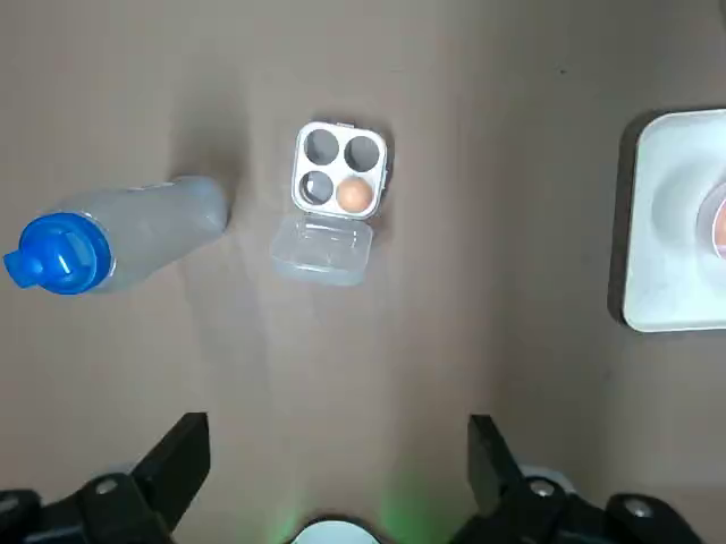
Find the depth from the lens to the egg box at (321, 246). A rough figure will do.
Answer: approx. 19 inches
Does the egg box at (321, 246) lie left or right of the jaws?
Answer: left
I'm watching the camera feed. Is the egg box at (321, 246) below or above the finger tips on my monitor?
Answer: above
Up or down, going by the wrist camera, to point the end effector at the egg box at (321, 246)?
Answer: up
